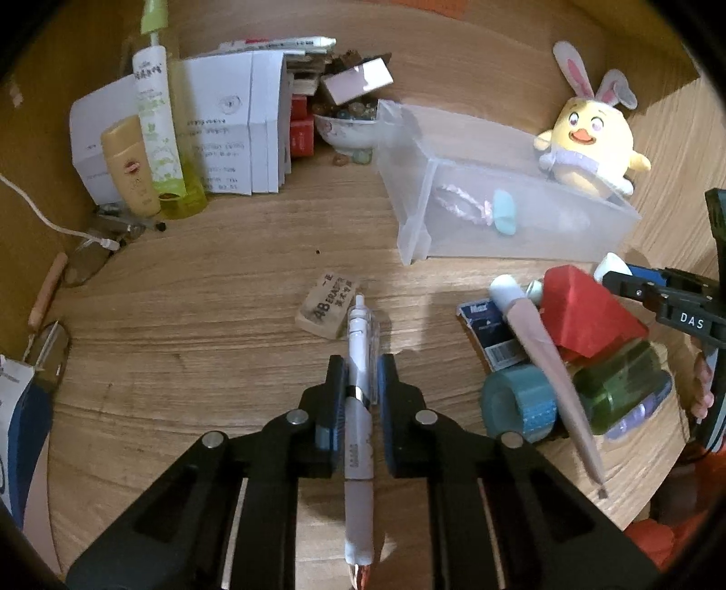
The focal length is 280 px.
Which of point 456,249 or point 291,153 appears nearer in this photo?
point 456,249

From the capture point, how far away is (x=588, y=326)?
0.130m

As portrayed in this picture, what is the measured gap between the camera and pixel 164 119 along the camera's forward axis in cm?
14.0

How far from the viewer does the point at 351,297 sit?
6.07 inches

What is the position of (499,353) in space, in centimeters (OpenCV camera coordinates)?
(7.7, 3.3, 14.0)

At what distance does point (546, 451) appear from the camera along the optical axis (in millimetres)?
107

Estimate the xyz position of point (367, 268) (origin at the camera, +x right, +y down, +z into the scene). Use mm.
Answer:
(4, -16, 184)

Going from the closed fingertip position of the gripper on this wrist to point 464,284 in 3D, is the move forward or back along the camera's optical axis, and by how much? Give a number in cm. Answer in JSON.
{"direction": "forward", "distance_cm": 5.2}

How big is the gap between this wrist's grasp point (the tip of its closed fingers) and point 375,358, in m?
0.008

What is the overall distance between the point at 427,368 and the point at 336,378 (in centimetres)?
6.1

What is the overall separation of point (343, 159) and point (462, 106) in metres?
0.224

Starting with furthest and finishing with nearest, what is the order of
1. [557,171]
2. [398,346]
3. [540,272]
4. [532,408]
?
[557,171] → [540,272] → [398,346] → [532,408]

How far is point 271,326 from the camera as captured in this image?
0.149 metres

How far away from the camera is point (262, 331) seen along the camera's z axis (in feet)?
0.480

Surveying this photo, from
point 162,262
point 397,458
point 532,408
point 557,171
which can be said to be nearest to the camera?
point 397,458

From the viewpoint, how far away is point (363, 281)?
0.176 metres

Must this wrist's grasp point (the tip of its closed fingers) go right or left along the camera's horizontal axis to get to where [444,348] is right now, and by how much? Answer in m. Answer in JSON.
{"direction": "right", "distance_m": 0.046}

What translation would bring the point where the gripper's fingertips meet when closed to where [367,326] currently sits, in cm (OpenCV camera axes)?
(0.3, -1.9, 0.7)

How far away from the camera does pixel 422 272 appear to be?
18.6cm

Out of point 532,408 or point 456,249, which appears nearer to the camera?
point 532,408

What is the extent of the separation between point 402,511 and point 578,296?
6.07 inches

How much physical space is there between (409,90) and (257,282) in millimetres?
337

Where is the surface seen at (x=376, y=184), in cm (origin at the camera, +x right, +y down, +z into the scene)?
(1.4, -10.9, 26.2)

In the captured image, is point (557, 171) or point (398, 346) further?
point (557, 171)

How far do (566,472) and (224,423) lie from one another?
7.13 inches

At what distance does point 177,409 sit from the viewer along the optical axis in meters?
0.110

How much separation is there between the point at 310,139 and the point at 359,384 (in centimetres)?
24.8
